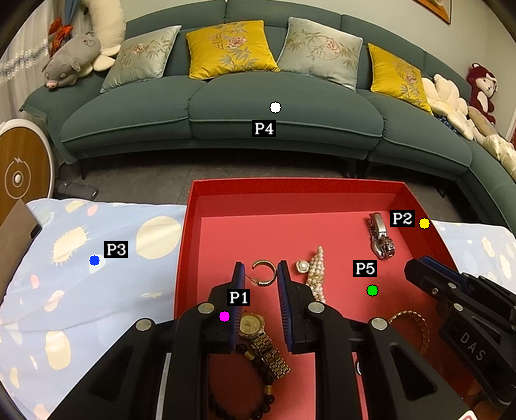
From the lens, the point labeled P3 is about 16.3 centimetres away.
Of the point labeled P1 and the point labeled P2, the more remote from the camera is the point labeled P2.
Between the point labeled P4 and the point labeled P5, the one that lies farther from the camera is the point labeled P4.
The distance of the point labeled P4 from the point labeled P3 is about 62.7 centimetres.
